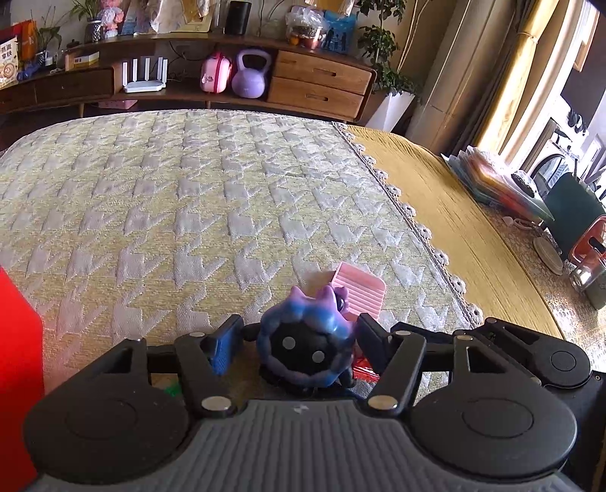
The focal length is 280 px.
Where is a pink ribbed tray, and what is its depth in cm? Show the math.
Location: (358, 291)
Opposite edges: (330, 282), (383, 303)
Apparent span = √((383 - 330)² + (303 - 282)²) = 57 px
True span ≈ 4.2 cm
Depth = focal length × true span / apparent span = 280 × 4.2 / 57 = 20.6 cm
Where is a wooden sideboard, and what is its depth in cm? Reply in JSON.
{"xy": [318, 81], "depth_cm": 124.6}
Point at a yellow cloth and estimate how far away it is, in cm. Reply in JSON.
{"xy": [455, 211], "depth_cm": 33.9}
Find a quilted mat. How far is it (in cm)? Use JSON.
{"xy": [189, 196], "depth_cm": 23.3}
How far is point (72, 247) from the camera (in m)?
0.167
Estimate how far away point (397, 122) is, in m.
1.565
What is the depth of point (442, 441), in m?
0.042
